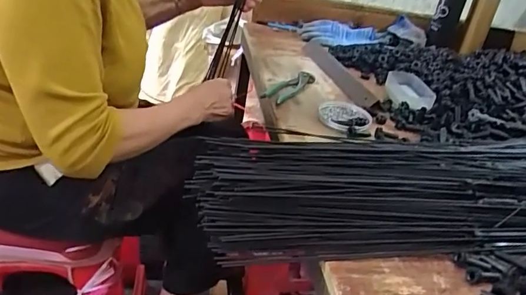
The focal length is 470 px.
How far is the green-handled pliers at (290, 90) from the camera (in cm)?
88.3
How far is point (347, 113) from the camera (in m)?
0.79
